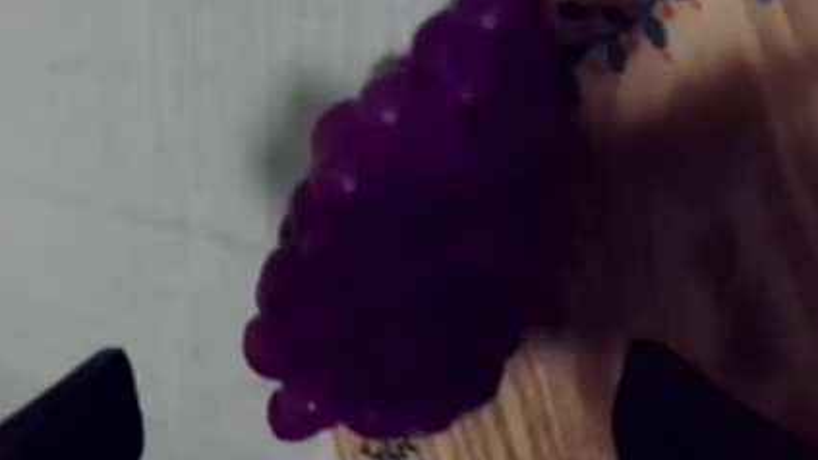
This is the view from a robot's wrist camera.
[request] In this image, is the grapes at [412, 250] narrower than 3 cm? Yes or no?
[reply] no
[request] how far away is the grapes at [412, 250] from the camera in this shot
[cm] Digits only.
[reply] 15.2
